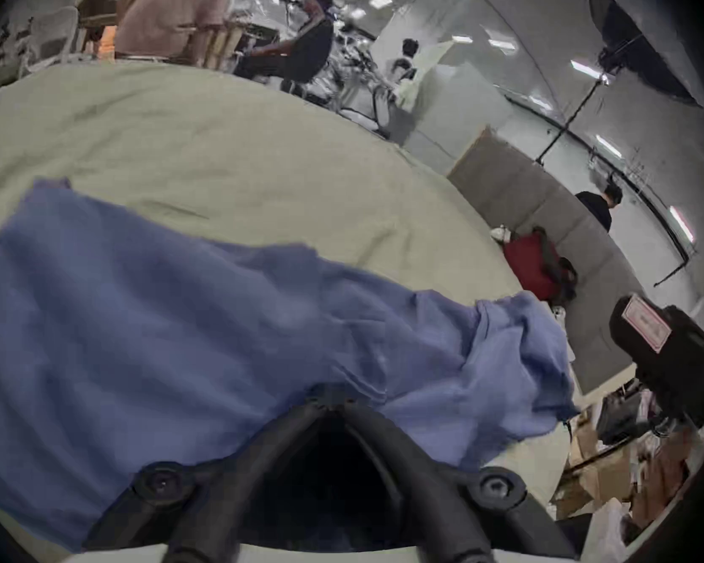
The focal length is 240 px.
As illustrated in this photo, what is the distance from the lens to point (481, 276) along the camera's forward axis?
1.239ft

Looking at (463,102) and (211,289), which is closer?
(211,289)

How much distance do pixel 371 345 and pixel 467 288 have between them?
0.727 feet

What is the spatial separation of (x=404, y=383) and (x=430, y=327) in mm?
53

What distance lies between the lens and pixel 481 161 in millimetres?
921

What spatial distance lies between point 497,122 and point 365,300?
375.1 centimetres

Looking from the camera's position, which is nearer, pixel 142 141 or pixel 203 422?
pixel 203 422

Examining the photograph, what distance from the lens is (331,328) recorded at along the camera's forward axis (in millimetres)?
127

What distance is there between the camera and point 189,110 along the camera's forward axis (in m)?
0.218

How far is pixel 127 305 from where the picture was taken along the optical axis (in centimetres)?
7.7

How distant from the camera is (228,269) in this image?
10.8 centimetres

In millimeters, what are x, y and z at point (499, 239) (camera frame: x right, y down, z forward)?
(522, -149, 745)

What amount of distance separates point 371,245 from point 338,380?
0.141 metres

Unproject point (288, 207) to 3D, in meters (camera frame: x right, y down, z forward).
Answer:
(-0.052, -0.062, 0.190)

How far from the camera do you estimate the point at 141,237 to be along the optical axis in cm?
8.9

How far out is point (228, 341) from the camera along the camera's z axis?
97mm

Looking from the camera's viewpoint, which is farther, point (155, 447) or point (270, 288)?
point (270, 288)

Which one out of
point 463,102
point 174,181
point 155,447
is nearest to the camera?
point 155,447

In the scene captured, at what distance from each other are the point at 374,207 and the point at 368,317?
7.26 inches

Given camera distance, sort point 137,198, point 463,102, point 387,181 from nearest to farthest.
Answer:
point 137,198 → point 387,181 → point 463,102

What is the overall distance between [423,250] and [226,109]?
36.0 centimetres

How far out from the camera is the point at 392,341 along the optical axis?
141mm

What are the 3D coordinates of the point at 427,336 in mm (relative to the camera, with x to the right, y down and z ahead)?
(54, 38, 162)
